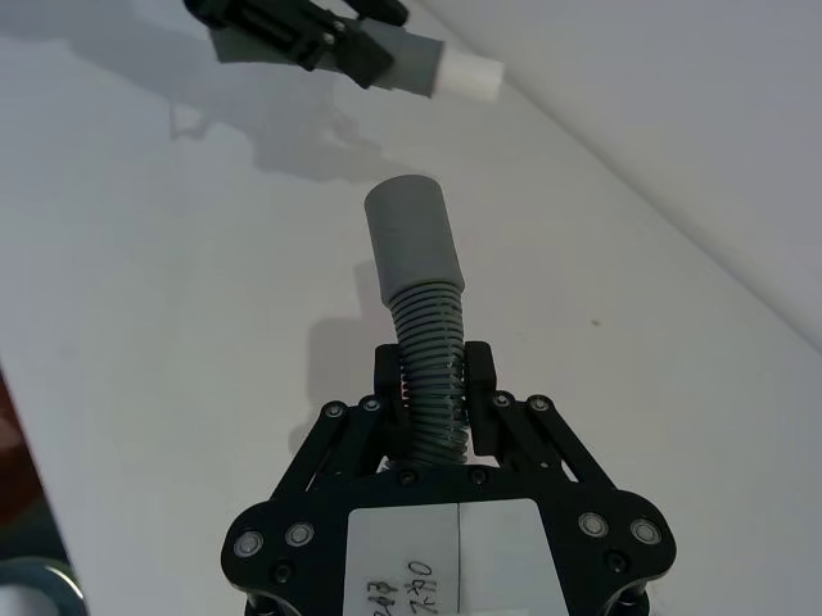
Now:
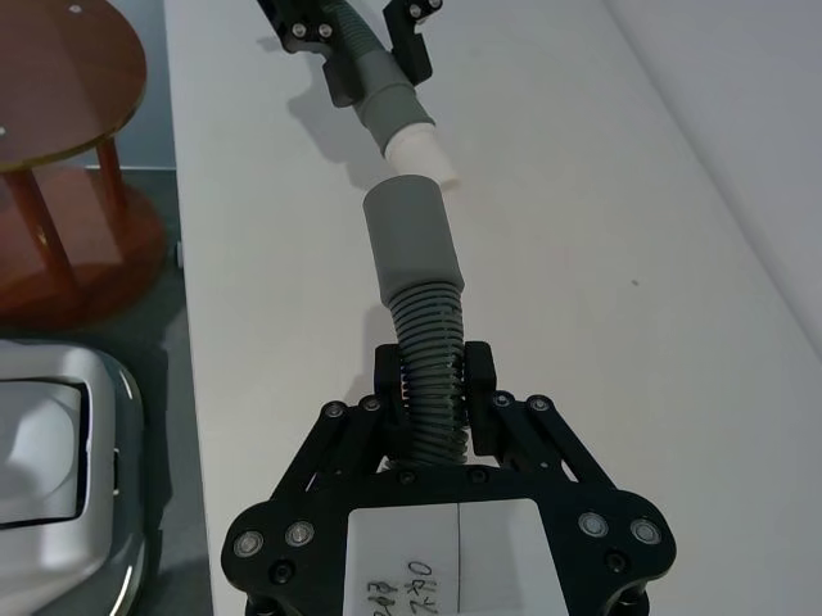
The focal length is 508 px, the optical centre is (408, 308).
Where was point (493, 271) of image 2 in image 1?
hidden
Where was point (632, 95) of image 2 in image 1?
[503, 119]
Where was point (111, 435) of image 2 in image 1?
out of view
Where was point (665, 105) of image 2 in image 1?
[538, 118]
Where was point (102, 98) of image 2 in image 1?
out of view
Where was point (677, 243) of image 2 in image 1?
[613, 268]
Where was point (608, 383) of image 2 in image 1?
[612, 467]
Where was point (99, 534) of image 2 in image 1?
out of view
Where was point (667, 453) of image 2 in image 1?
[705, 525]
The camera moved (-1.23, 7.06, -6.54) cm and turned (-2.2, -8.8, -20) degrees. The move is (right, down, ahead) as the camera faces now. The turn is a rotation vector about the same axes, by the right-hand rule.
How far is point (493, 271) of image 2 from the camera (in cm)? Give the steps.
Match in image 1: hidden, so can't triangulate
Depth by eye ≈ 36.2 cm
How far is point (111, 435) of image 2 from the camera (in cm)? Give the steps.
Match in image 1: out of view, so can't triangulate
Depth by eye ≈ 78.6 cm
